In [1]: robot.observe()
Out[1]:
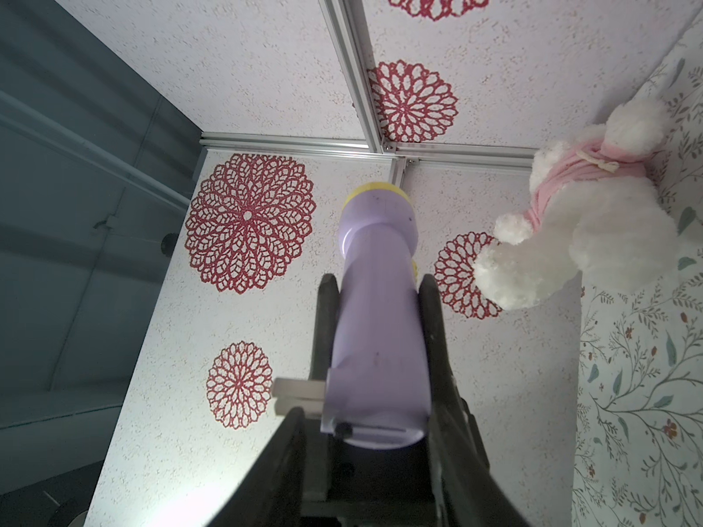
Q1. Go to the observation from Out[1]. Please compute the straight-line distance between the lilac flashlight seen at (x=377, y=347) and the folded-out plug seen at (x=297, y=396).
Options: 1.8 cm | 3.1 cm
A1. 3.1 cm

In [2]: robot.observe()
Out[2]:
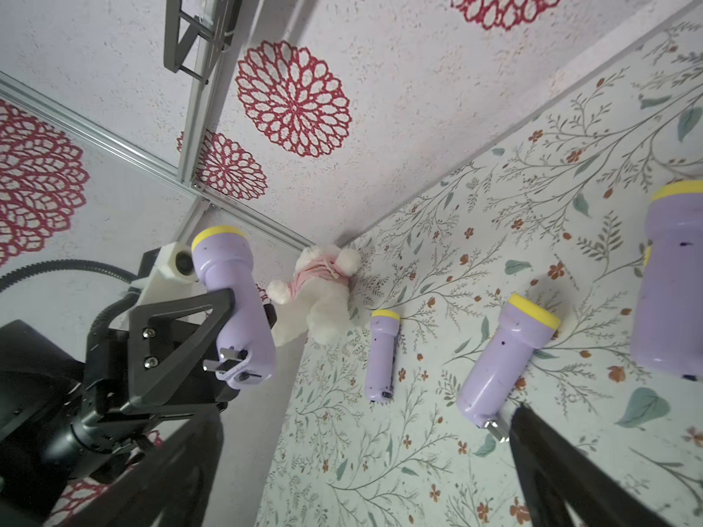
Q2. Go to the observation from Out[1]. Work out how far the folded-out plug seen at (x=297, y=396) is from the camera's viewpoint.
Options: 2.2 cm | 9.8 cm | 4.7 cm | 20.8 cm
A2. 9.8 cm

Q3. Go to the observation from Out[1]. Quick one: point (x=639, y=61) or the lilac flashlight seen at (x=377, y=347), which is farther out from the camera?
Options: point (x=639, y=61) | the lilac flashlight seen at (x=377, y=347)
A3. point (x=639, y=61)

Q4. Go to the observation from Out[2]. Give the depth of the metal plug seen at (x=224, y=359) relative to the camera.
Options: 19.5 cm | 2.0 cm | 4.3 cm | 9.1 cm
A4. 19.5 cm

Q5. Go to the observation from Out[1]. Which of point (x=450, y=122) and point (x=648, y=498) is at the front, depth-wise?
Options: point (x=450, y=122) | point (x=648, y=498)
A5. point (x=648, y=498)

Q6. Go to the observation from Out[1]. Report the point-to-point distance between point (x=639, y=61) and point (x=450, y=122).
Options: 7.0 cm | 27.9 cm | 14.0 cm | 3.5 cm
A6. 27.9 cm

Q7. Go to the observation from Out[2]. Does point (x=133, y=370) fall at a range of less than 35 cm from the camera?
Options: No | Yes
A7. Yes

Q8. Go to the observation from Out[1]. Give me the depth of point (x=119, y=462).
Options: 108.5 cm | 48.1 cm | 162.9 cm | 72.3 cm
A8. 72.3 cm

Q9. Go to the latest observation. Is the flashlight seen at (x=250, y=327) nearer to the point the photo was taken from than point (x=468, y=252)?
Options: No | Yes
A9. Yes

